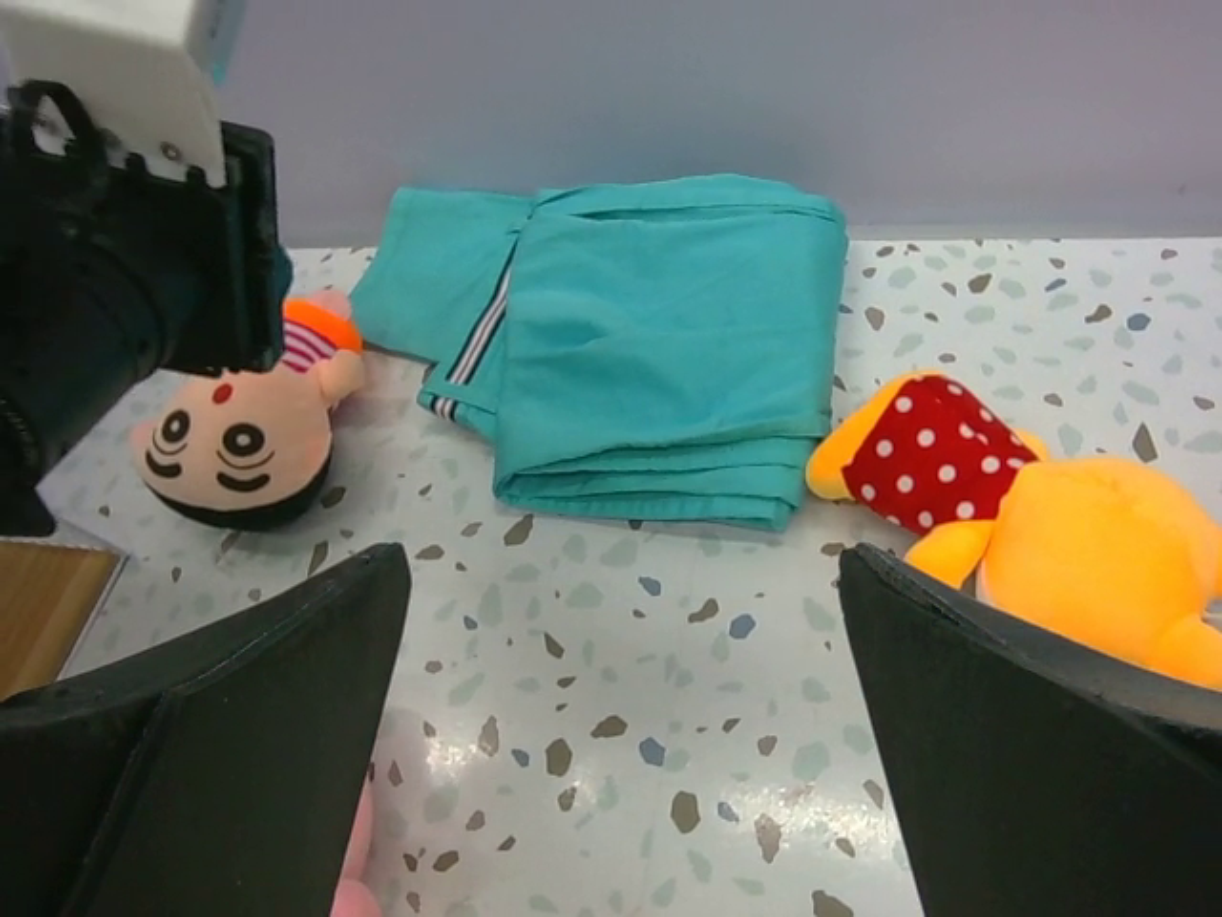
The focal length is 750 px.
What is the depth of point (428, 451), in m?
0.515
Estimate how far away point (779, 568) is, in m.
0.424
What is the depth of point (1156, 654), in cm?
30.0
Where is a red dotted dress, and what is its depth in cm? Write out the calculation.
Pixel: (940, 459)
Endpoints: (897, 523), (982, 403)
Apparent size = sqrt((982 - 897)^2 + (523 - 403)^2) = 147 px
Real size ≈ 7.3 cm
Depth = focal length * real size / apparent size = 750 * 7.3 / 147 = 37.2 cm
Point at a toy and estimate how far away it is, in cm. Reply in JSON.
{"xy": [235, 453], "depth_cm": 44.1}
